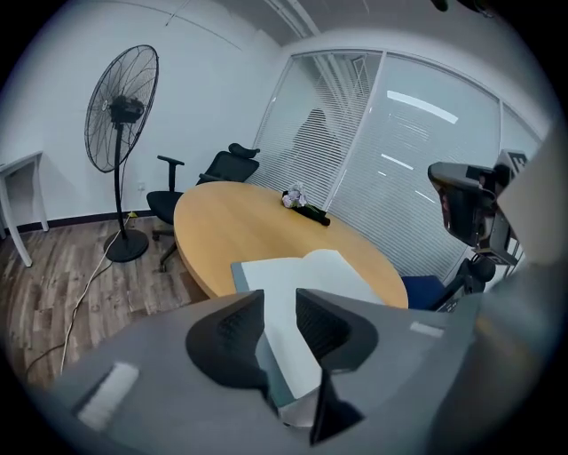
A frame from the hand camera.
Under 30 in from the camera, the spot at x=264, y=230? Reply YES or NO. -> YES.
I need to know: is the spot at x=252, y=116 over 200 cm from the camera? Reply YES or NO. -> NO.
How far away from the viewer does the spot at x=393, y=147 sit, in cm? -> Close to 69.9 cm.
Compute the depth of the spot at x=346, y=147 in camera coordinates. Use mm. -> I'd say 898 mm.
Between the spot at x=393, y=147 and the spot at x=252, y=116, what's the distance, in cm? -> My estimate is 146.6 cm.
